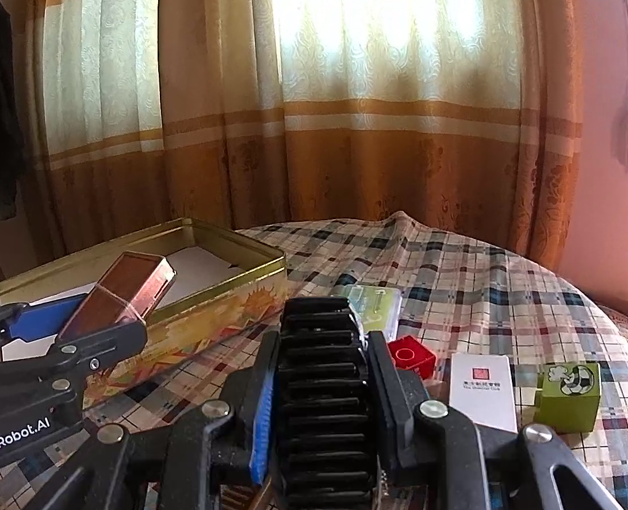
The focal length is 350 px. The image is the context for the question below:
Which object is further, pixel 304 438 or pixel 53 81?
pixel 53 81

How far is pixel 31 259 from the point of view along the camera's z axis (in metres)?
1.43

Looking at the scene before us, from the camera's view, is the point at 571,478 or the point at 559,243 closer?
the point at 571,478

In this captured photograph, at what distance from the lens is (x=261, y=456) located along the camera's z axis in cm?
6.6

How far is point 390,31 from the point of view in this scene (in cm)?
62.3

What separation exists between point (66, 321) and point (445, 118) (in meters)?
0.69

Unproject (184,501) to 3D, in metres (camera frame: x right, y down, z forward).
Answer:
(-0.023, 0.043, 0.047)

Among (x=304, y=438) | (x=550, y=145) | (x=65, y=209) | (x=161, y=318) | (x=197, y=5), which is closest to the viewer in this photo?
(x=304, y=438)

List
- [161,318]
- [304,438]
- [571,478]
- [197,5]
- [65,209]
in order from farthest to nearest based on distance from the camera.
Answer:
[65,209], [197,5], [161,318], [304,438], [571,478]

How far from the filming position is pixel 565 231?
24.55 inches

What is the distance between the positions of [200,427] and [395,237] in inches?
16.35

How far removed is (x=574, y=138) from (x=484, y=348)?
1.678ft

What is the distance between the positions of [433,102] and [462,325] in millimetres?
493

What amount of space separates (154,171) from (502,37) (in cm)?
94.3

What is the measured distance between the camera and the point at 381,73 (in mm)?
654

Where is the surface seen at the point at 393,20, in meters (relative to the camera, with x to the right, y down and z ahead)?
(0.164, -0.491, 0.609)

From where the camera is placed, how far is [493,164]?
2.048 feet

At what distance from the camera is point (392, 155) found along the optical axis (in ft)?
2.32

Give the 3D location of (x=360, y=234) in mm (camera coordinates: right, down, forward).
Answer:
(65, -28, 485)

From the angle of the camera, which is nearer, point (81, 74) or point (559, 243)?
point (559, 243)

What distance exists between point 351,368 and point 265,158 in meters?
0.77

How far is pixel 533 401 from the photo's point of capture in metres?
0.19

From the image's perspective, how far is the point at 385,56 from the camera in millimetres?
646
